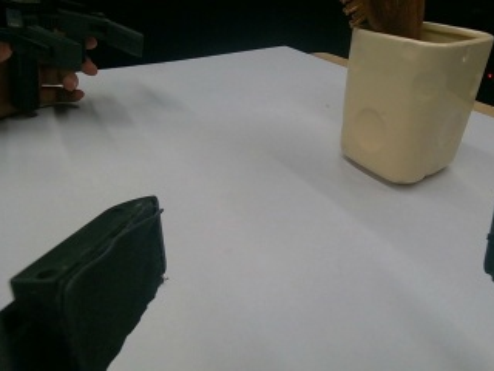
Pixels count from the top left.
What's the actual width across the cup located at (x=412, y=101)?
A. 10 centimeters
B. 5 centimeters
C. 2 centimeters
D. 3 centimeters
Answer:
A
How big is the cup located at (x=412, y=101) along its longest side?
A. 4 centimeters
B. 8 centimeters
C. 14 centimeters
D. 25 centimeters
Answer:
C
